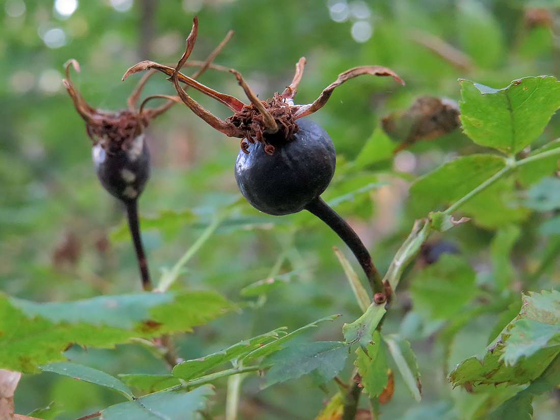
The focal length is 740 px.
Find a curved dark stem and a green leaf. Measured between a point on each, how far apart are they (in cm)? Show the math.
Curved dark stem: pixel (348, 240), depth ≈ 8.9 cm
Green leaf: pixel (222, 357), depth ≈ 8.6 cm
Difference across the image ≈ 2.0 cm
Depth difference = 8.9 − 8.6 = 0.3 cm
Distance = √(difference across the image² + depth difference²) = √(2.0² + 0.3²) = 2.0 cm
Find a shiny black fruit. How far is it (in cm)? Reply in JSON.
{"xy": [286, 169], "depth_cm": 8.3}
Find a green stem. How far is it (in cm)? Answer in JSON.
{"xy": [216, 376], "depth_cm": 8.6}
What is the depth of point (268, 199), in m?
0.084
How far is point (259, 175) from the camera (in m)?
0.083
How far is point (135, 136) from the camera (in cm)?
10.6
